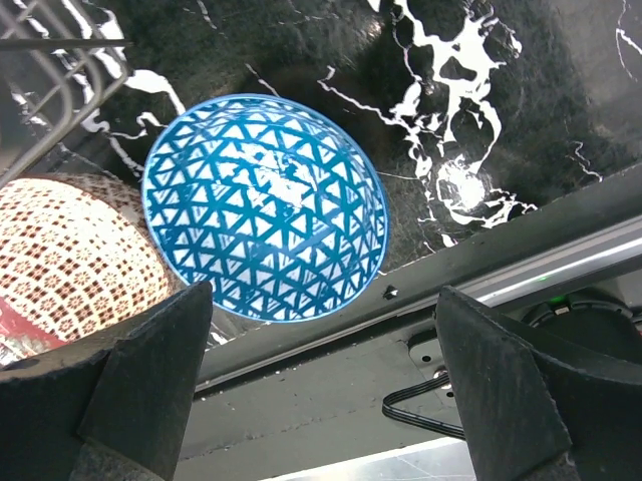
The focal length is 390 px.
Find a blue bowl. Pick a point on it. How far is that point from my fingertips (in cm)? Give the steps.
Where the fingertips would meet: at (320, 296), depth ~ 14.9 cm
Blue bowl: at (266, 207), depth ~ 22.7 cm
Ahead = object depth - fingertip depth = 22.7 - 14.9 = 7.8 cm
Right of the fingertips ~ -3.2 cm
Down from the fingertips ~ -4.1 cm
Straight-line distance = sqrt(ahead**2 + right**2 + down**2) = sqrt(7.8**2 + (-3.2)**2 + (-4.1)**2) = 9.4 cm
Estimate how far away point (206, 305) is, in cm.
14.5
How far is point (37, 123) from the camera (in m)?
0.240
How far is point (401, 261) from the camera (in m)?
0.249
